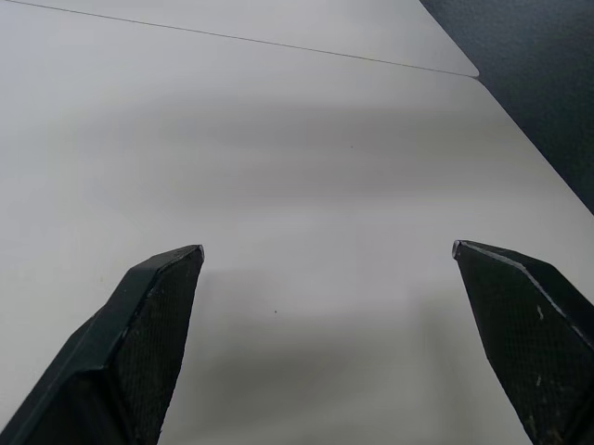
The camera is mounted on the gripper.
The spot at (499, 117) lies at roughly 25.9 centimetres from the camera.
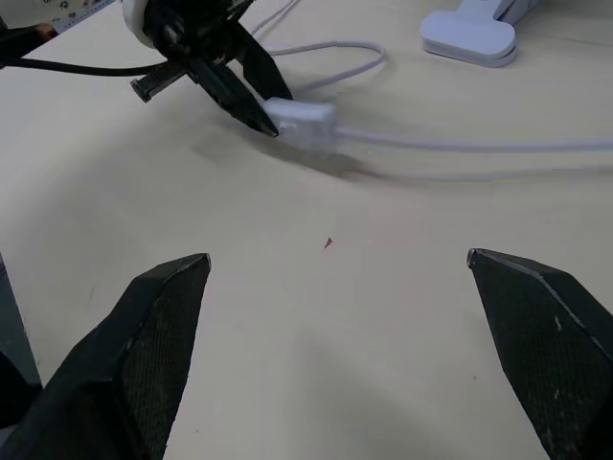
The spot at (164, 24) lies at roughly 21.5 centimetres from the camera.
